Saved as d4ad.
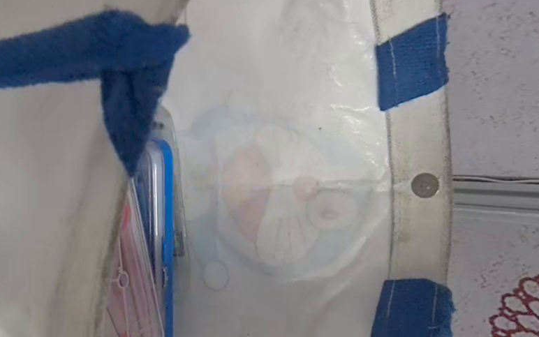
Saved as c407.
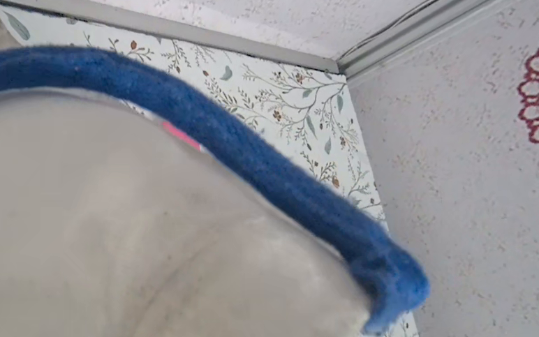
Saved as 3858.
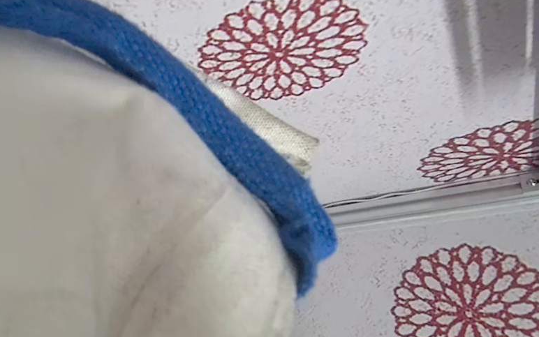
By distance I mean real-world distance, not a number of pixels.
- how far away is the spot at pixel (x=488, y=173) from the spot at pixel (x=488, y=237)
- 10.0 cm.
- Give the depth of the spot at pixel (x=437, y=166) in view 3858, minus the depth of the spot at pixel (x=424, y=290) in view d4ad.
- 47.7 cm.
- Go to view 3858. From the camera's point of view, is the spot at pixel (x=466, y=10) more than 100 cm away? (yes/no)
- No.
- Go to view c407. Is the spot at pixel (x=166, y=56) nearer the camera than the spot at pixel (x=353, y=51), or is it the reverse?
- The spot at pixel (x=166, y=56).
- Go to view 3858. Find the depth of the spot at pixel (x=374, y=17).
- 50.3 cm.
